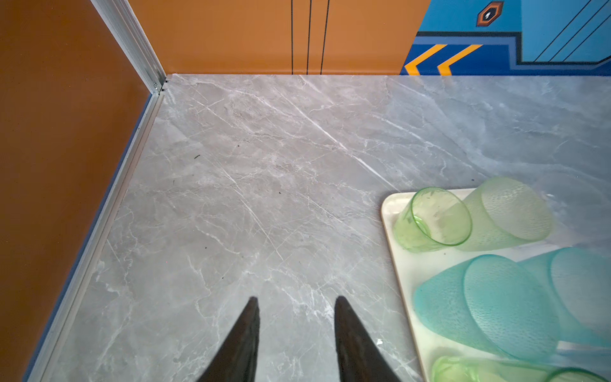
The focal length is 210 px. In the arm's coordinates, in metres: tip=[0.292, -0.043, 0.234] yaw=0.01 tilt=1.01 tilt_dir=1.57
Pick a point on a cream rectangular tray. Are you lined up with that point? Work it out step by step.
Cream rectangular tray: at (417, 267)
Spot straight below the gripper: (291, 321)
Offset right in the image ~ 0.183 m
Offset up in the image ~ 0.062 m
Image right, in the arm's axes = (cos(yaw), sin(yaw)) = (cos(0.01), sin(0.01)) = (1.000, 0.010)
Image up, in the arm's axes = (-sin(yaw), cos(yaw)) = (-0.010, 1.000)
Move = offset right * image right + offset up * image up = 0.183 * (1.000, 0.010) + 0.062 * (-0.010, 1.000) = (0.182, 0.064) m
New position = tip + move = (0.292, -0.043) + (0.182, 0.064) = (0.474, 0.021) m
Length of the move = sqrt(0.182**2 + 0.064**2) = 0.193 m
Lined up (within 0.02 m)? 0.193 >= 0.02, so no
